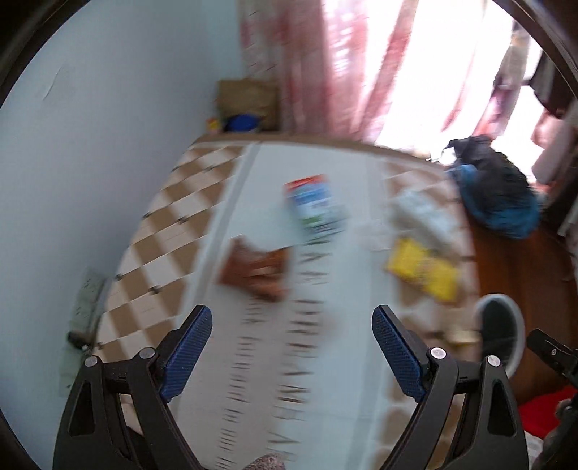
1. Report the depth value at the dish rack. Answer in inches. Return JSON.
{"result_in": null}
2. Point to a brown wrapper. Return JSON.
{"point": [255, 269]}
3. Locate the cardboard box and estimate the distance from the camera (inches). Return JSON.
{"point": [247, 98], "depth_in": 34.0}
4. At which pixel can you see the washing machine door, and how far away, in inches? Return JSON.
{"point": null, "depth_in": null}
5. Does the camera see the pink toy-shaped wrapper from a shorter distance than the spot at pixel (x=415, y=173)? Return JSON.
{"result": null}
